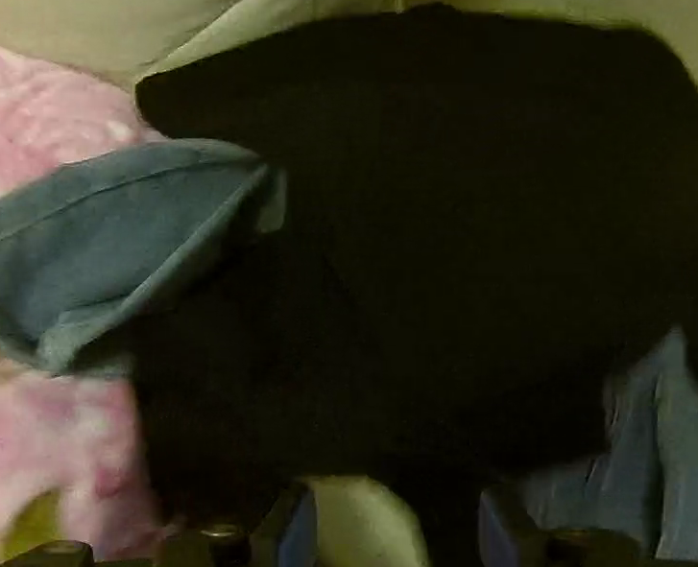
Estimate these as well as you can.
The spot at (607, 114) — depth?

43.8 centimeters

Depth of the spot at (354, 176) from the viewer?

29.6 centimeters

How far off is the spot at (126, 317) from whoever took this picture?

32.7 centimeters

How far is the spot at (465, 78) beyond the spot at (559, 271) as seen from the camera?

7.4 centimeters

